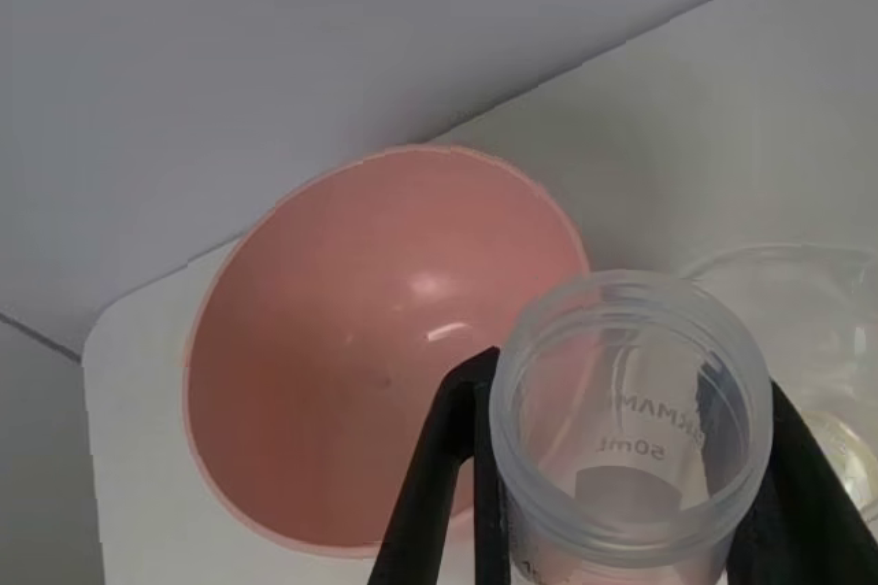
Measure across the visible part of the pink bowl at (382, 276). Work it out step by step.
True size: about 15.1 cm
Edge pixels: (226, 503), (488, 156)
Size in pixels = sqrt((488 - 226)^2 + (503 - 156)^2) = 435 px
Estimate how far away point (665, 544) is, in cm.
9.6
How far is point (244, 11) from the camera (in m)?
0.34
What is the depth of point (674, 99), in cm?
38.6
